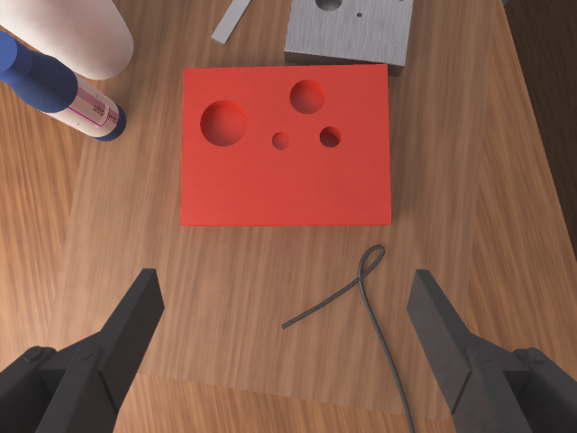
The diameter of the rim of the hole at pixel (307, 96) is 0.03m.
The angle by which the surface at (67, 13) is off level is 89 degrees.
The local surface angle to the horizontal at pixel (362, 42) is 0 degrees.
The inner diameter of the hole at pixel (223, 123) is 0.05m.
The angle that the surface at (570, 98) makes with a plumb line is 0 degrees.
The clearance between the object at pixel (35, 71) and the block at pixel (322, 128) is 0.07m.
